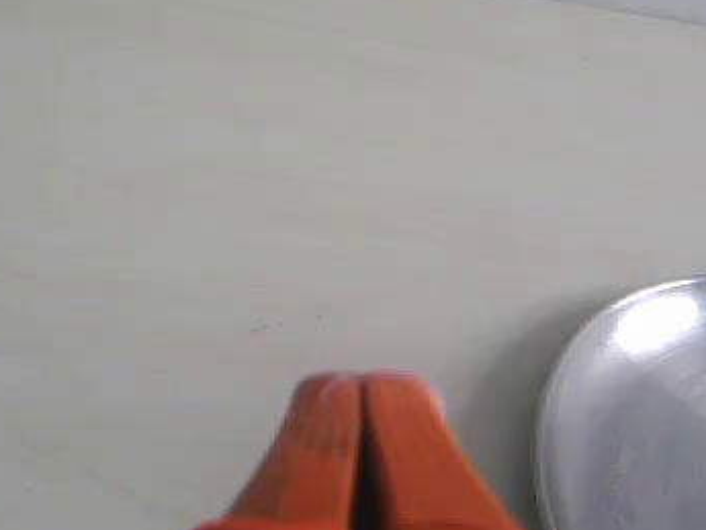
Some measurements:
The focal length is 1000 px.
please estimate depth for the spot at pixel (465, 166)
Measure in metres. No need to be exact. It's roughly 0.49 m from the lens.
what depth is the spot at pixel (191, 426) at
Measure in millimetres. Maybe 344 mm.
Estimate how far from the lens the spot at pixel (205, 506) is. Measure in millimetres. Around 322 mm.
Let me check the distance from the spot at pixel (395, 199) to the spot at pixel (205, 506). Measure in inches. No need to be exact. roughly 7 in
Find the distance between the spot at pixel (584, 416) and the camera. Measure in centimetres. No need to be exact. Roughly 37 cm.
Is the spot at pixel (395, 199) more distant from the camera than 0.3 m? Yep.
